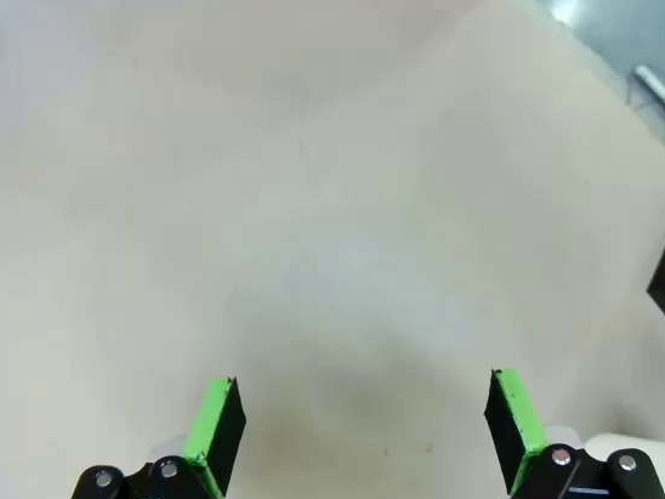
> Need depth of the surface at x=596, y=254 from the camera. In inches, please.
That's 10.6 inches.
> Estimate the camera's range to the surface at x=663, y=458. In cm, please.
Its depth is about 16.8 centimetres.
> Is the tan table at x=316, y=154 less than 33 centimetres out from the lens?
yes
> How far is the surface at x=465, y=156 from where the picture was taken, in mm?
About 269 millimetres from the camera.
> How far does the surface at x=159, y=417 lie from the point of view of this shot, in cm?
Its depth is about 22.9 centimetres.
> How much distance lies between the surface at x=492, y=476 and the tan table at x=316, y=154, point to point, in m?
0.229 metres or so.
